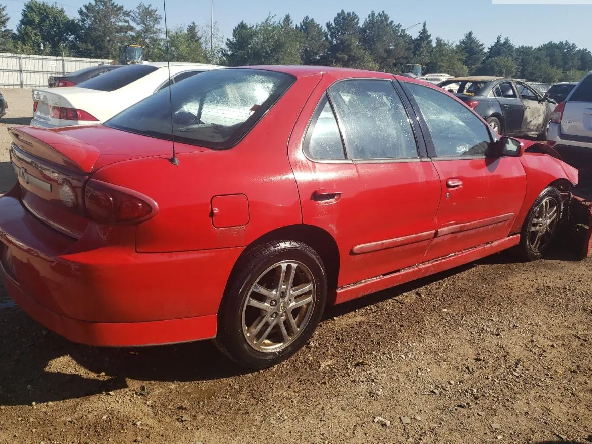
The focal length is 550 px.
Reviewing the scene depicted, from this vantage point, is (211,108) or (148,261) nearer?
(148,261)

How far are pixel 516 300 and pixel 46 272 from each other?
10.9ft

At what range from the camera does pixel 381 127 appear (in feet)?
11.5

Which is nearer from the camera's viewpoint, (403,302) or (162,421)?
(162,421)

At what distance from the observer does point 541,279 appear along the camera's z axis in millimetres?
4641

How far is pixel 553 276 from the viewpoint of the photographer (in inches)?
186

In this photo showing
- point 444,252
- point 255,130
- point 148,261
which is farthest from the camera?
point 444,252

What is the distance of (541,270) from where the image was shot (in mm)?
4869

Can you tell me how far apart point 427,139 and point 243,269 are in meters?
1.78

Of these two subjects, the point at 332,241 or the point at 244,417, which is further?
the point at 332,241

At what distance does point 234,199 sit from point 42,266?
3.02 ft

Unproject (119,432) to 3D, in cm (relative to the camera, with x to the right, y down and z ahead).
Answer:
(-78, 93, 241)

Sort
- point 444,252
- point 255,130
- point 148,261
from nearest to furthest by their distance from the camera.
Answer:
point 148,261 < point 255,130 < point 444,252

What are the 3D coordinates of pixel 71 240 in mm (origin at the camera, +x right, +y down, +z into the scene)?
(-1028, 84, 2481)

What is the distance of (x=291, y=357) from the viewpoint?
3167mm

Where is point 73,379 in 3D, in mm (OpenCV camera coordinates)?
(-1137, 804, 2776)

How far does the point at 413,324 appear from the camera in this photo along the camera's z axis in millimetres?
3664

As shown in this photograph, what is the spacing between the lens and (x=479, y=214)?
13.4 feet

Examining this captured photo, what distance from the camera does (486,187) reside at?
13.4ft

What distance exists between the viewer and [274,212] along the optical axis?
2.72m

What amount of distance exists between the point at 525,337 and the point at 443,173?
120 cm

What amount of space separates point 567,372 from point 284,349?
1646mm

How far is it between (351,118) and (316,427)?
1.79 m
